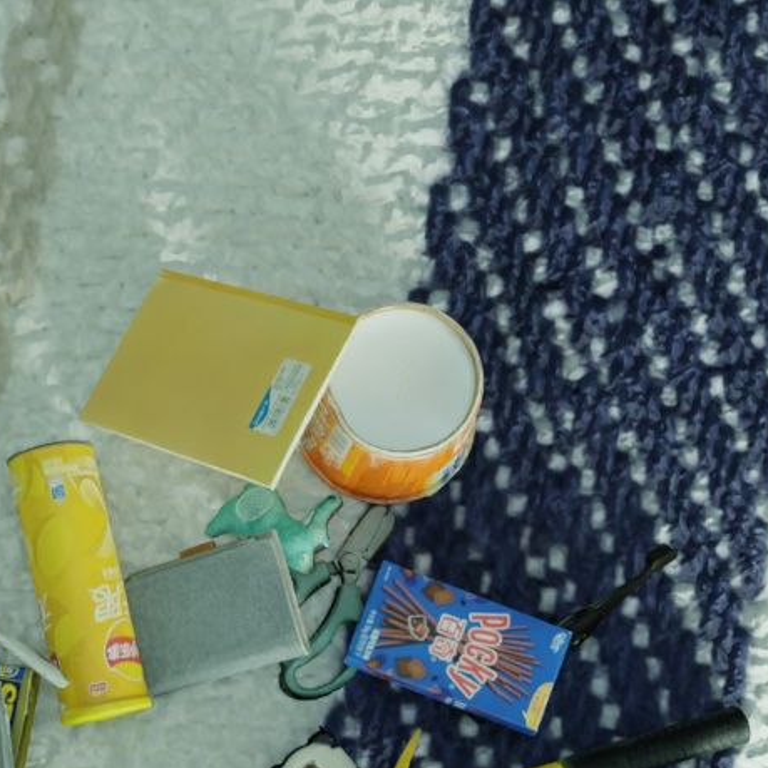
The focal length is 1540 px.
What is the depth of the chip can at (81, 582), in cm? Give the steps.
Edges: (46, 445), (108, 720)
Physical size across the line of sight ≈ 21.7 cm
Size in the image = √((108 - 46)² + (720 - 445)²) = 282 px
Depth = focal length · physical size / size in the image = 1540 · 21.7 / 282 = 118.5 cm
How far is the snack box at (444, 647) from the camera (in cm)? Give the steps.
Edges: (362, 611), (554, 685)
Physical size across the line of sight ≈ 15.9 cm
Size in the image = √((554 - 362)² + (685 - 611)²) = 206 px
Depth = focal length · physical size / size in the image = 1540 · 15.9 / 206 = 118.9 cm
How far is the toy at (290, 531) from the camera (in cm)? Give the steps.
Edges: (224, 502), (328, 545)
Physical size across the line of sight ≈ 8.8 cm
Size in the image = √((328 - 224)² + (545 - 502)²) = 113 px
Depth = focal length · physical size / size in the image = 1540 · 8.8 / 113 = 119.9 cm
